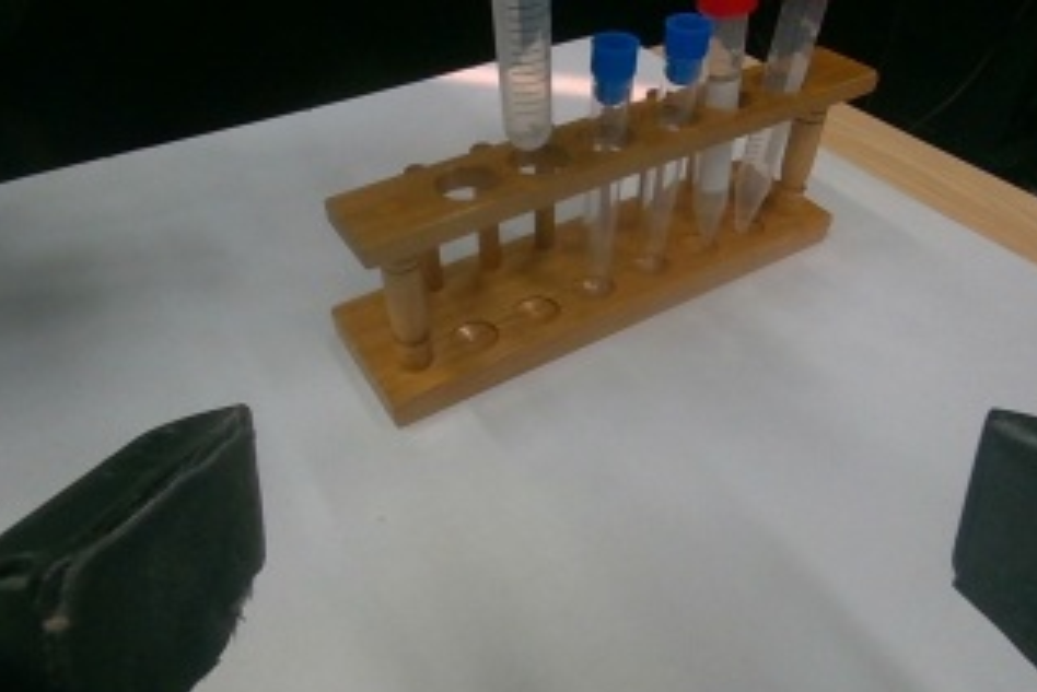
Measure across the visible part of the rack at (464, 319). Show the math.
Physical size ~ 23.5 cm
Edges: (335, 324), (824, 115)
Size in the image = sqrt((824 - 335)**2 + (324 - 115)**2) = 532 px
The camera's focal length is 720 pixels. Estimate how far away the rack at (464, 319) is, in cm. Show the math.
Depth = focal length * physical size / size in the image = 720 * 23.5 / 532 = 31.8 cm
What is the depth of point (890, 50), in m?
1.356
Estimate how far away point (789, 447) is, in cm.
27.3
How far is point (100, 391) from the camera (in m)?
0.300
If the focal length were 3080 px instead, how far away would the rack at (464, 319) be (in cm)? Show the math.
Depth = focal length * physical size / size in the image = 3080 * 23.5 / 532 = 136.1 cm
